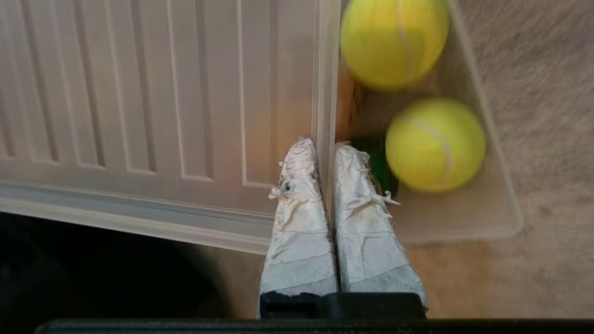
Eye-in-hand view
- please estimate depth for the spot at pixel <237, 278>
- It's about 50.9 cm away.
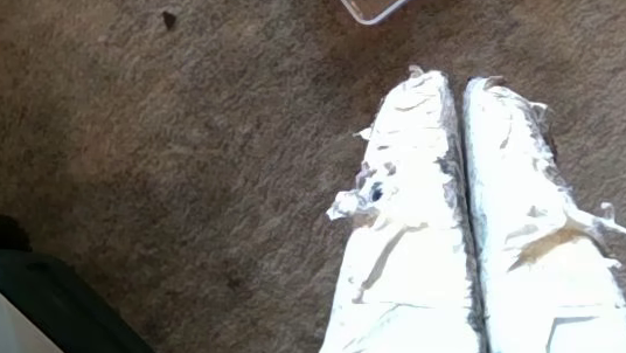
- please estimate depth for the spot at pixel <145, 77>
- It's about 65.1 cm away.
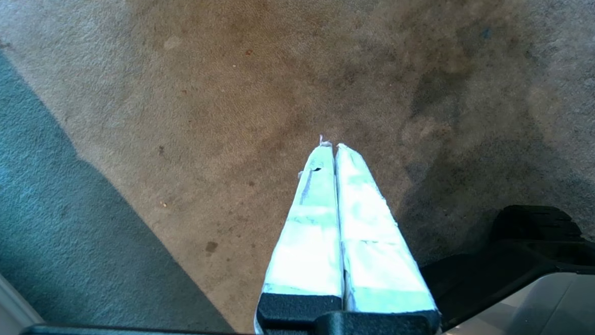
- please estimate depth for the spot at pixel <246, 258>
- It's about 59.4 cm away.
